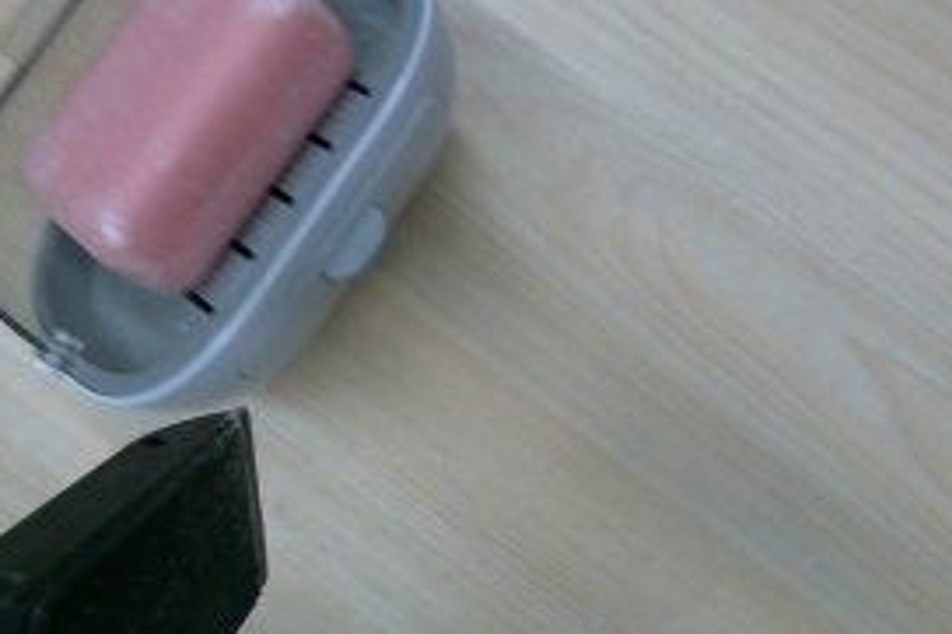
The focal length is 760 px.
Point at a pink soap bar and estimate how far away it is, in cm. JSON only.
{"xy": [187, 124], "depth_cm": 16.4}
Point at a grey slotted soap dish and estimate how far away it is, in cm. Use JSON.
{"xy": [379, 141], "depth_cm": 17.9}
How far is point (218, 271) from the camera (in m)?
0.178
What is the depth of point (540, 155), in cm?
22.9
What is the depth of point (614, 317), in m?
0.227
